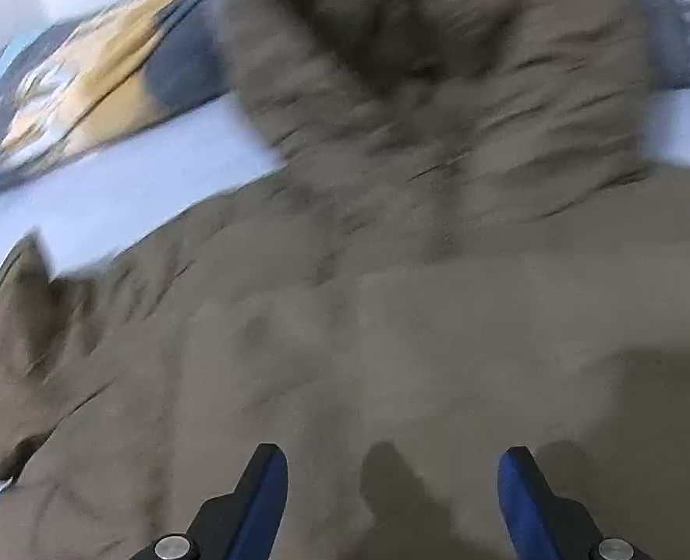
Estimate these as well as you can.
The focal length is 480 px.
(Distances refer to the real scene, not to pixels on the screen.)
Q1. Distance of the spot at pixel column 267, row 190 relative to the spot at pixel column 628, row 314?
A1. 237 millimeters

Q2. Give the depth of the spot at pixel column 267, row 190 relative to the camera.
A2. 321 millimeters

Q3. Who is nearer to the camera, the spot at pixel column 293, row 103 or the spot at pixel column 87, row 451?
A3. the spot at pixel column 87, row 451

